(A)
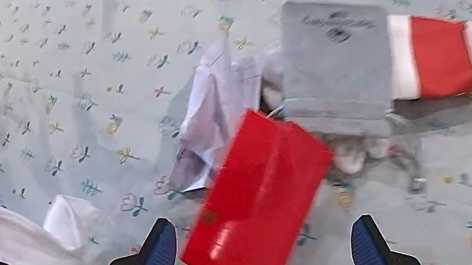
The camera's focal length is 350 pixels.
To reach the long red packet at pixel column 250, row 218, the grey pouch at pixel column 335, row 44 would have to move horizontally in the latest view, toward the left.
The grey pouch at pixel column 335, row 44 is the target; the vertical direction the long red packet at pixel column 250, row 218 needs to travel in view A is up.
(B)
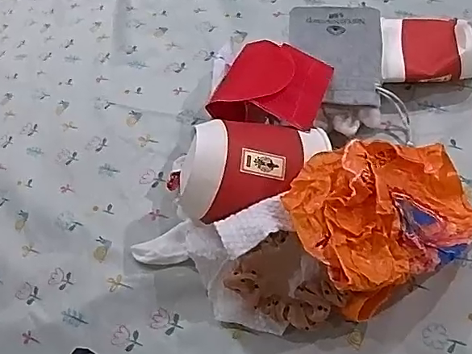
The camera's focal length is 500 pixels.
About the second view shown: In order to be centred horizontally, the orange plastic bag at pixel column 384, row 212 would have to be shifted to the left.
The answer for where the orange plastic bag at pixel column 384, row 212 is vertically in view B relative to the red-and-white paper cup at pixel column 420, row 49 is down.
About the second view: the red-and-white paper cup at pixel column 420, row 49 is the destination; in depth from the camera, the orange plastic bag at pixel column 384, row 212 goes farther
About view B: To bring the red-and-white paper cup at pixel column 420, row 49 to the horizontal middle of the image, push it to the left.
